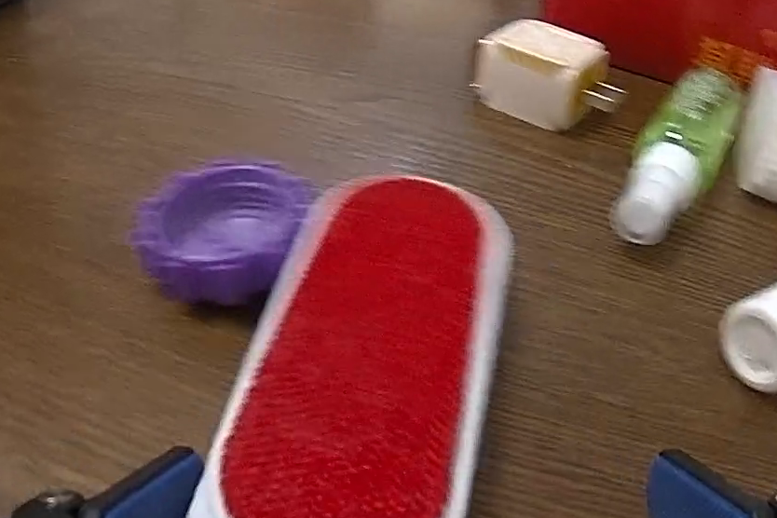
Prompt: Measuring horizontal pixel position from the image's left edge, is the cream plug adapter nearer to that edge than the green spray bottle near (681, 151)?
Response: yes

Prompt: If this photo were printed and then turned round through a full circle, which side would the red box near (756, 30) be on, right or left?
Response: right

Prompt: If this image were shown on a transparent display and viewed from its front, is the cream plug adapter to the right or left of the purple cap near (217, 244)?
Response: right

Prompt: Which side edge, right or left, could the green spray bottle near (681, 151) reach only after the longer sideways trip?
Response: left

Prompt: Suppose you trimmed away the left half of the picture. Would most of the purple cap near (217, 244) remain?
Response: no

